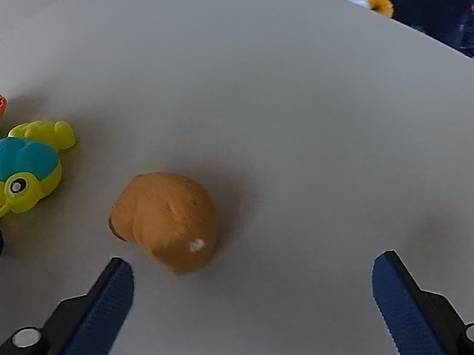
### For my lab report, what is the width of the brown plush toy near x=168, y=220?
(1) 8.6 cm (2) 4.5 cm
2

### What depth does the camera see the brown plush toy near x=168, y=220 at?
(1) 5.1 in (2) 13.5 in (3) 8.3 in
1

